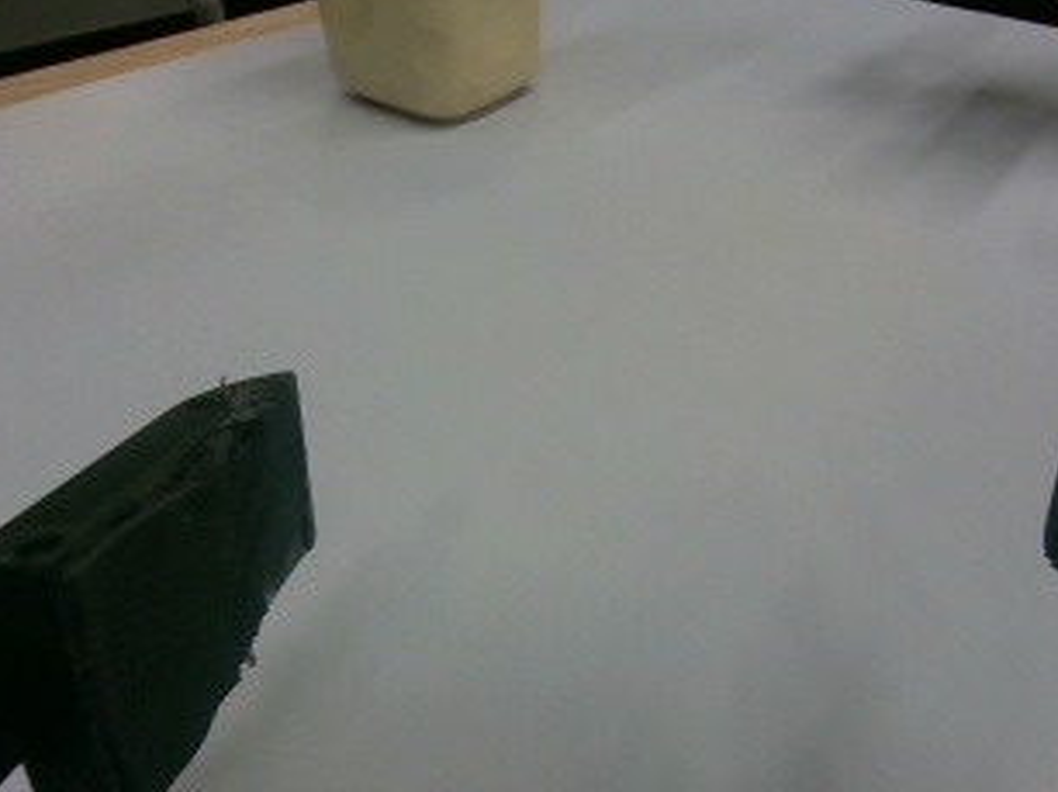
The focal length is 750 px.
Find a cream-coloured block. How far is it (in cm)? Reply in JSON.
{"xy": [433, 22], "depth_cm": 31.3}
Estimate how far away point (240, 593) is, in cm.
7.4
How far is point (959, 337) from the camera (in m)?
0.246
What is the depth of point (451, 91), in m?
0.334
